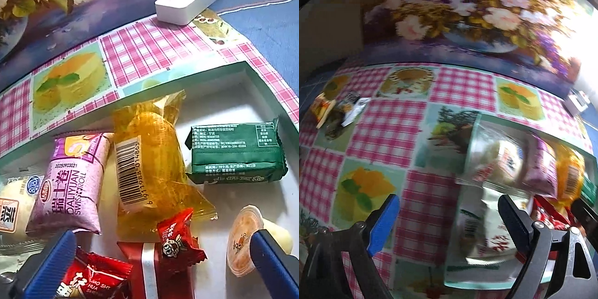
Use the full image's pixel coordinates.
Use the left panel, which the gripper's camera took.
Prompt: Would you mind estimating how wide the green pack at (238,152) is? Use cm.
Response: 4.6 centimeters wide.

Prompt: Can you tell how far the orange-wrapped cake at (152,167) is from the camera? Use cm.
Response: The depth is 15.0 centimeters.

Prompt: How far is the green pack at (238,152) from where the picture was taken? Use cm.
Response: Maybe 16.2 centimeters.

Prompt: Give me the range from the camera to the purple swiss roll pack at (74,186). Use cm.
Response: The purple swiss roll pack at (74,186) sits about 16.0 centimeters away.

